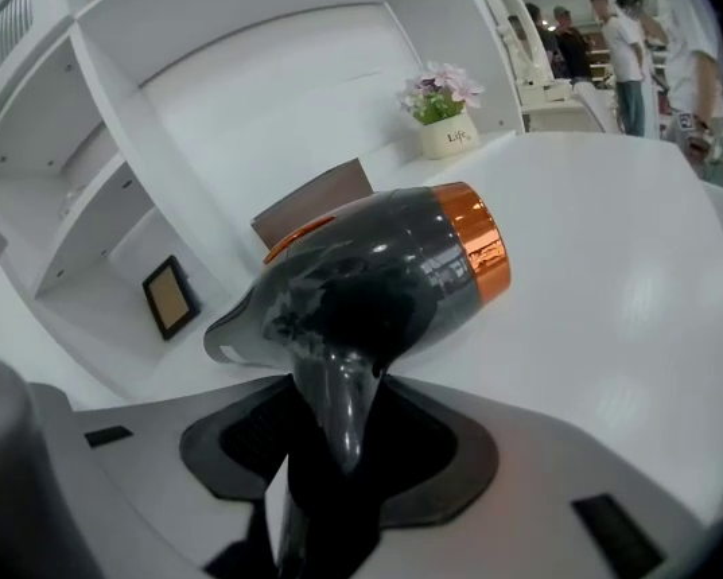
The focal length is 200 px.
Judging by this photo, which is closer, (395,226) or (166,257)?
(395,226)

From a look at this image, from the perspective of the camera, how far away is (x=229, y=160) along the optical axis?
32.4 cm

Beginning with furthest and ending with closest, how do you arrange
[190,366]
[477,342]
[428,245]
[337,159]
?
[337,159], [190,366], [477,342], [428,245]

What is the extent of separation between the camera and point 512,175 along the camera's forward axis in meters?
0.240

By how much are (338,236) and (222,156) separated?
0.434 m

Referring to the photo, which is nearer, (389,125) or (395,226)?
(395,226)

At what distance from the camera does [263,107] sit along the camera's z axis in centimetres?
30.7

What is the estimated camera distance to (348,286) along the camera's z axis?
0.282 feet

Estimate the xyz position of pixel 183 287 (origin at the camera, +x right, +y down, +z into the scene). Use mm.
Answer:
(-373, 1, 336)

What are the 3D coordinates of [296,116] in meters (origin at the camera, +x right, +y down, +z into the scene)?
(-0.135, -0.384, 0.347)

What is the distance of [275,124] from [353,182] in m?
0.251

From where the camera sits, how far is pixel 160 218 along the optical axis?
29.8 cm

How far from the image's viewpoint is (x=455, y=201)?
0.293ft

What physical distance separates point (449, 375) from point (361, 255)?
8.6 cm

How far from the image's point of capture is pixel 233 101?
27.3 cm

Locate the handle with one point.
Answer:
(334, 405)

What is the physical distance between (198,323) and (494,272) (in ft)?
1.461

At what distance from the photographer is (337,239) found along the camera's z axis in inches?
3.57
